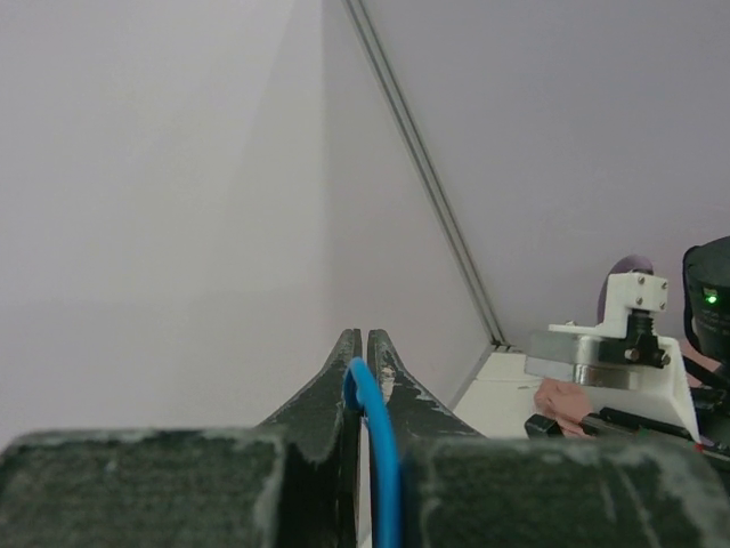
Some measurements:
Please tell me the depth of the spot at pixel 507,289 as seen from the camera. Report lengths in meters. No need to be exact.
1.10 meters
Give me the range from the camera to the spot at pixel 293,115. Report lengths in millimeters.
824 millimeters
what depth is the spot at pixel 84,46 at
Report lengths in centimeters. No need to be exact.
61 centimeters
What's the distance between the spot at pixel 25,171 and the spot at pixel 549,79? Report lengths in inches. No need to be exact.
30 inches
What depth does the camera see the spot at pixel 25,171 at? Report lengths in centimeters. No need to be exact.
56 centimeters
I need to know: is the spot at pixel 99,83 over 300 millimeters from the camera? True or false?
True
